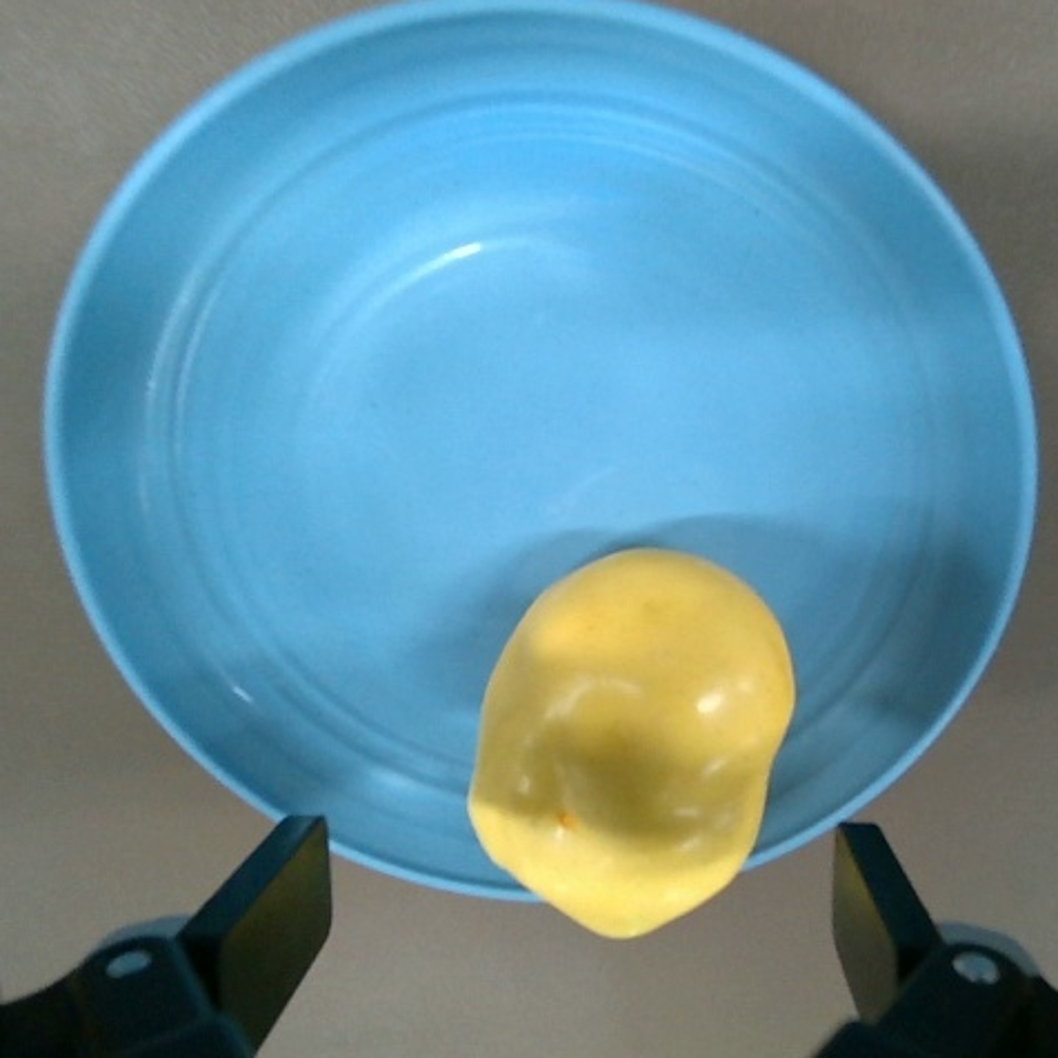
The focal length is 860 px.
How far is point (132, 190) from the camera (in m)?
0.14
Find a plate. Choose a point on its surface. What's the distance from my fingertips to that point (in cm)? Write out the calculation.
Where the fingertips would meet: at (589, 841), depth ≈ 16.4 cm
Plate: at (494, 292), depth ≈ 17.7 cm
Forward = object depth − fingertip depth = 17.7 − 16.4 = 1.3 cm
Right of the fingertips ≈ -2.0 cm
Down from the fingertips ≈ -10.8 cm
Distance = √(forward² + right² + down²) = √(1.3² + (-2.0)² + (-10.8)²) = 11.1 cm
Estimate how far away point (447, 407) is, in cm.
18.7
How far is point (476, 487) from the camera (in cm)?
19.5
